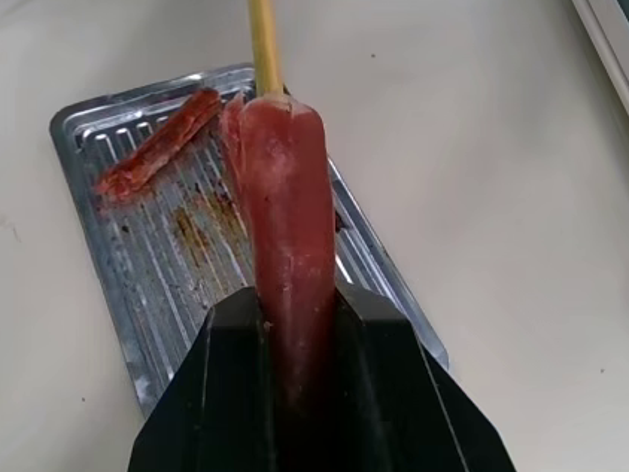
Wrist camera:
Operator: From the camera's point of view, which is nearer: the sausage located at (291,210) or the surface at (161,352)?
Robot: the sausage located at (291,210)
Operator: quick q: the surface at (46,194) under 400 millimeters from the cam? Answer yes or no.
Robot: yes
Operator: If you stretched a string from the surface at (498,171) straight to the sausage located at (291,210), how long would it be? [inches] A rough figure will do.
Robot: 11 inches
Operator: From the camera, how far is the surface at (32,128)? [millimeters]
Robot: 338 millimeters
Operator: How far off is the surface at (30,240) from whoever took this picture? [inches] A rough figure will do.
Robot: 12 inches
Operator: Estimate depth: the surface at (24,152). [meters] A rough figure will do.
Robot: 0.33 meters
